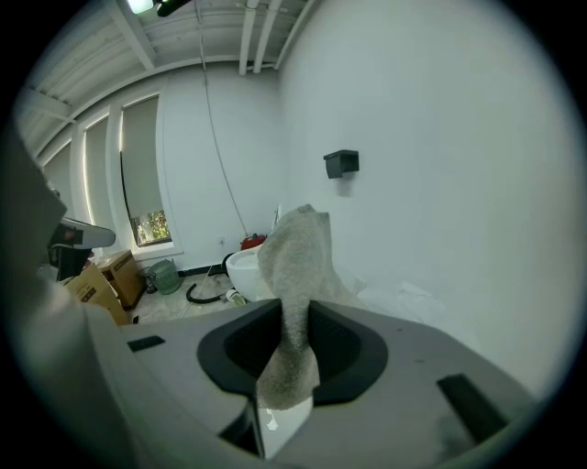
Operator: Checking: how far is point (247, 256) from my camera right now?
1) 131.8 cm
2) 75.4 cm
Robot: 1) 131.8 cm
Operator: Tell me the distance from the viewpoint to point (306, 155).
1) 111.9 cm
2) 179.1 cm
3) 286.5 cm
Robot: 1) 111.9 cm
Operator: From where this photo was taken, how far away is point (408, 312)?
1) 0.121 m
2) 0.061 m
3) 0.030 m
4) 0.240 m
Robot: 4) 0.240 m
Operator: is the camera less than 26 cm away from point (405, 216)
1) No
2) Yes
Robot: 1) No
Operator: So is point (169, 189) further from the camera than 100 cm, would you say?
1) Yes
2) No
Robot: 1) Yes
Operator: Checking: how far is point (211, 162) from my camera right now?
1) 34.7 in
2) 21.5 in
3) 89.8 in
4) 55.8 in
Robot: 4) 55.8 in
